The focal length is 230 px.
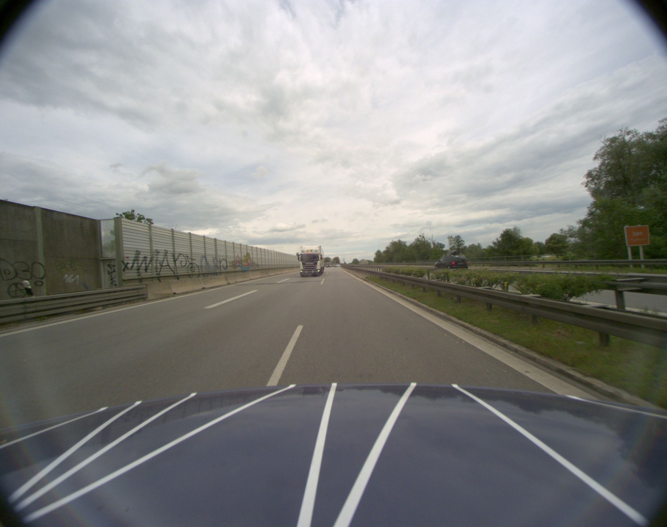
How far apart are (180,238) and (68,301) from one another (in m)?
8.99

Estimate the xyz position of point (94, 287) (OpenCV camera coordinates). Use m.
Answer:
(-11.84, 1.04, 11.55)

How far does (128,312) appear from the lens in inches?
372

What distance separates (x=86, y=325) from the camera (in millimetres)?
7399

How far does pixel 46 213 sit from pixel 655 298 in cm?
1817

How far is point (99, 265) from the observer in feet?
38.6

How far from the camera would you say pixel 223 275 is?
2268cm

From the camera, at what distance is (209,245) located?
2063 cm

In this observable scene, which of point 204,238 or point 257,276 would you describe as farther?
point 257,276

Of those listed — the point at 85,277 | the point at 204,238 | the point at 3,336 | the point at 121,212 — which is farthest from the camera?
the point at 121,212

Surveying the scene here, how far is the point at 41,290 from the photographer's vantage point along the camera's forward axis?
9.32 meters

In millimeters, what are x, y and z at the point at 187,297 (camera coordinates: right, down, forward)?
(-8452, 1800, 13438)

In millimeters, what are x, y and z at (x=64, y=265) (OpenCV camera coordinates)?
(-11815, -39, 10260)

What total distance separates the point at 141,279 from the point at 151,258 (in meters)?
1.56

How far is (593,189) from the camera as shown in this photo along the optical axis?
3261 cm

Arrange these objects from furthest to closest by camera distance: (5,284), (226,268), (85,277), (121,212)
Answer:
(121,212)
(226,268)
(85,277)
(5,284)

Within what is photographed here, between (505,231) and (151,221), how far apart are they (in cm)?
6019

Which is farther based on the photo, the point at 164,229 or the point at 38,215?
the point at 164,229

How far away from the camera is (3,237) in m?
8.30

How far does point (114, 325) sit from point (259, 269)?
88.3ft

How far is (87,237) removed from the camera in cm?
1134

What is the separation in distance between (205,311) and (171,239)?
975cm

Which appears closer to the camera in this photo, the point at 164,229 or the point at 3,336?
the point at 3,336
